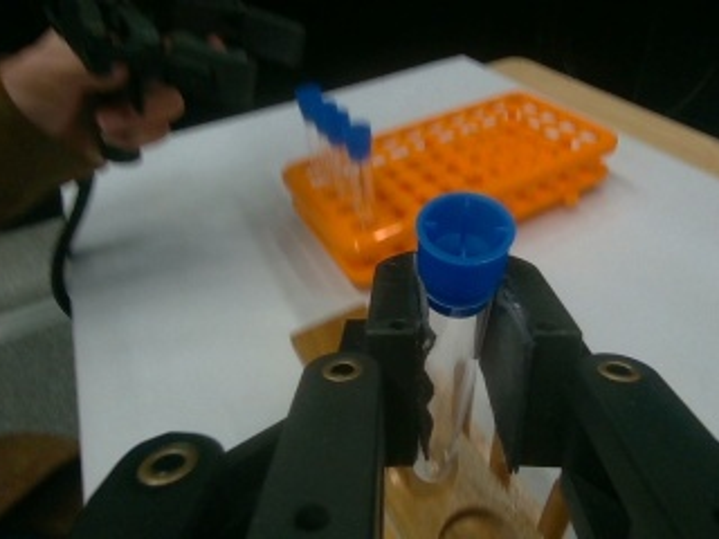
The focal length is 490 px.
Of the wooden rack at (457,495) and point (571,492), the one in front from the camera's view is point (571,492).
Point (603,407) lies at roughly six centimetres from the camera.
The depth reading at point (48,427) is one hundred eight centimetres.
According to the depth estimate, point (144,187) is forty-eight centimetres from the camera.
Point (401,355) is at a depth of seven centimetres.
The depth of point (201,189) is forty-seven centimetres.
